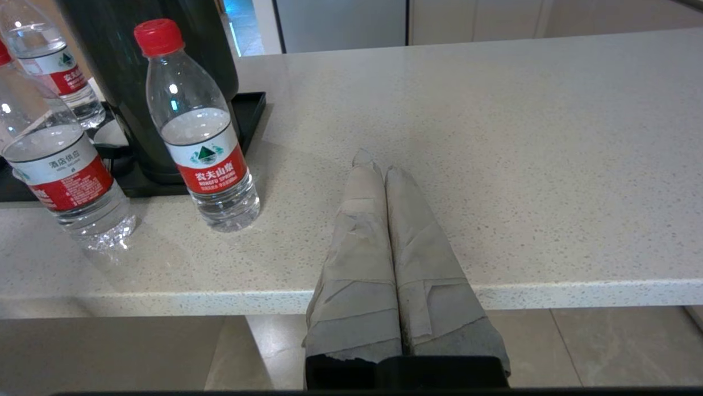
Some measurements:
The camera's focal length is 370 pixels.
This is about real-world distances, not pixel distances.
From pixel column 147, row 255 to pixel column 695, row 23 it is 1.41 m.
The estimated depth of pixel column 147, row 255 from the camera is 0.38 m.
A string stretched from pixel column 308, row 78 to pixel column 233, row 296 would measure 0.44 m.
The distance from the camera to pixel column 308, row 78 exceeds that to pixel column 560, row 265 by 0.33 m.
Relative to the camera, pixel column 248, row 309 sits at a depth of 0.35 m.
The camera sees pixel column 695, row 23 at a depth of 0.99 m.
